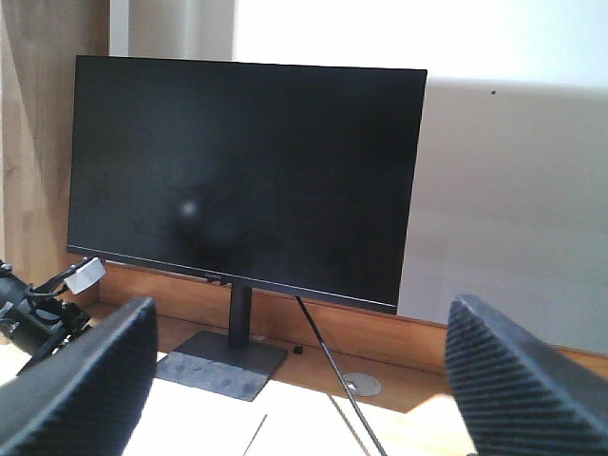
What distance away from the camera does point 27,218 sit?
773 mm

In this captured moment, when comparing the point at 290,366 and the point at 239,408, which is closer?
the point at 239,408

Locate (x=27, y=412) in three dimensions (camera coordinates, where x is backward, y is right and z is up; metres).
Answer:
(-0.067, -0.040, -0.029)

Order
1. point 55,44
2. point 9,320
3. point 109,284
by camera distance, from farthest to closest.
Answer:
point 109,284 > point 55,44 > point 9,320

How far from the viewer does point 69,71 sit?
0.816 m

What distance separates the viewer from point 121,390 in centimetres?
9.8

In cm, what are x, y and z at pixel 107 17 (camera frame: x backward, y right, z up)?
(-89.1, -37.5, 36.7)

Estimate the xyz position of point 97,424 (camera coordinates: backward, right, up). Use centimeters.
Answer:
(-8.8, -3.9, -4.0)

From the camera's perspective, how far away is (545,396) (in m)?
0.079

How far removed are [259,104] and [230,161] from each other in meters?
0.091

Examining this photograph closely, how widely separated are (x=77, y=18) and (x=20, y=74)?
6.16 inches

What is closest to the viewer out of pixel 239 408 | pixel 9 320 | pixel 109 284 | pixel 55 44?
pixel 9 320

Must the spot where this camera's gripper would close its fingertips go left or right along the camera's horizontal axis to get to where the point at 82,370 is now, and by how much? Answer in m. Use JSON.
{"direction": "left", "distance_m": 0.039}

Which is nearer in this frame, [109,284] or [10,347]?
[10,347]

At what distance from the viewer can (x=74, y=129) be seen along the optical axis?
747 millimetres

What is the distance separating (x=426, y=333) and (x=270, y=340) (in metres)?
0.281

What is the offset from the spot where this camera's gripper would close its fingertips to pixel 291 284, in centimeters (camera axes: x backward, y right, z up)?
(-54.5, -2.2, -7.3)

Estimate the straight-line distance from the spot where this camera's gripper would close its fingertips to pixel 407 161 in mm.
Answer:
518

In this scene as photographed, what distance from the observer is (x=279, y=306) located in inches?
34.10

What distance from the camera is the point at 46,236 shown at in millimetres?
816

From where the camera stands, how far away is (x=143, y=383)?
0.361ft

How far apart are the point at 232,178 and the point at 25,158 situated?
0.352 m

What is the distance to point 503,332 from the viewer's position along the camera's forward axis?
9.7cm

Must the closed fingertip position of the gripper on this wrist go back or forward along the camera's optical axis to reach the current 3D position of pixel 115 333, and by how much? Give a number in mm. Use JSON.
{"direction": "back", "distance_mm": 27}

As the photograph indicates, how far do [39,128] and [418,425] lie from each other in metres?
0.744

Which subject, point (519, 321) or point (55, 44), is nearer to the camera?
point (55, 44)

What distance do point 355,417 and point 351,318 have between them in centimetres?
20.1
